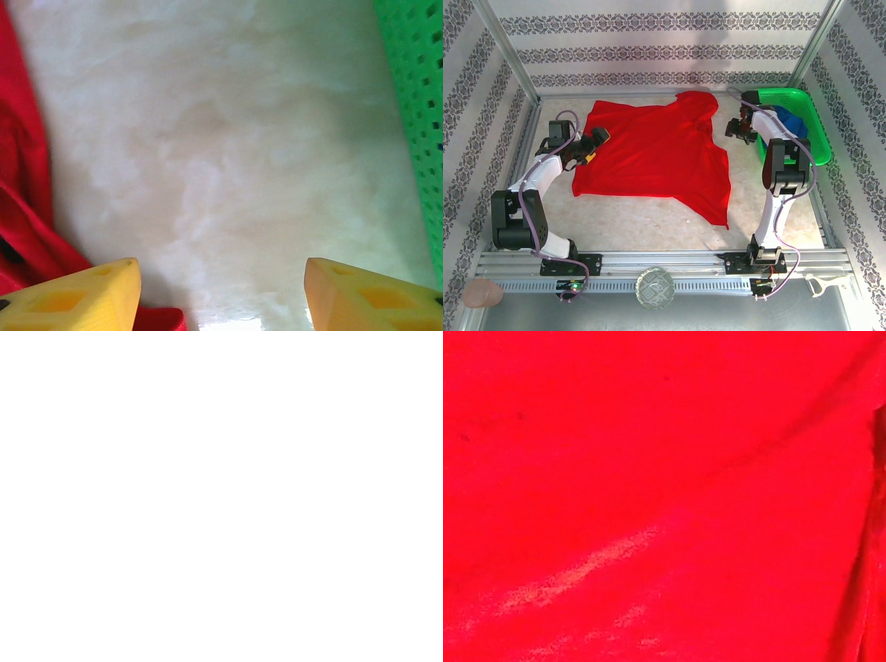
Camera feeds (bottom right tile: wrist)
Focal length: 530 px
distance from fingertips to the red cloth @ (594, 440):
153 millimetres
